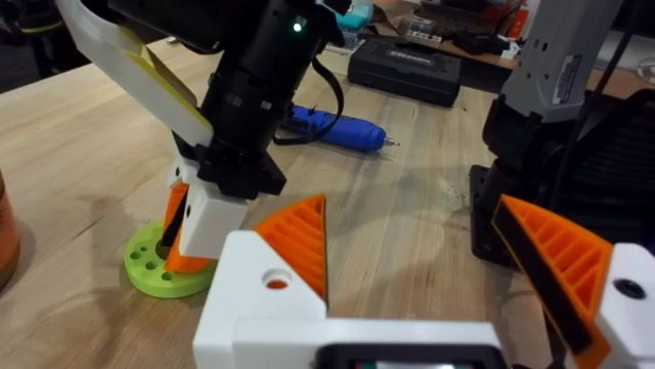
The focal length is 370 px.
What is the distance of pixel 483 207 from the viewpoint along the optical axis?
0.446m

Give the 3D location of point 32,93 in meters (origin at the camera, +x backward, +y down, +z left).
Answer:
(-0.578, -0.147, 0.454)

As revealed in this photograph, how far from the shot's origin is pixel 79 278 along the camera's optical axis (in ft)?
1.060

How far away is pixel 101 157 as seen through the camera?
47.1cm

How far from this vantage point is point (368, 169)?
0.532 m

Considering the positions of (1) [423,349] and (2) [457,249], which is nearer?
(1) [423,349]

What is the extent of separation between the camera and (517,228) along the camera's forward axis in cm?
15.4

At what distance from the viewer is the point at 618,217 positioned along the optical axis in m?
0.384

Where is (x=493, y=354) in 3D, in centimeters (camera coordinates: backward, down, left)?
(-8.2, 3.7, -3.7)

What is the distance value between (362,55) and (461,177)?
15.11 inches

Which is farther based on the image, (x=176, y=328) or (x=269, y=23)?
(x=176, y=328)

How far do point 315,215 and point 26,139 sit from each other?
505 millimetres

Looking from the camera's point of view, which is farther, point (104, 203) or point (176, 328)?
point (104, 203)

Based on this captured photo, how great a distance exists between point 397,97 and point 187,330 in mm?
621

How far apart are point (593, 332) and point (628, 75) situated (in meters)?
1.604

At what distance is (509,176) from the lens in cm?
40.1

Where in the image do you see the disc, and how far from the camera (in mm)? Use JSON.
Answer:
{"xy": [155, 260], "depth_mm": 323}

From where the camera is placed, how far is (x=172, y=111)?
0.227 metres
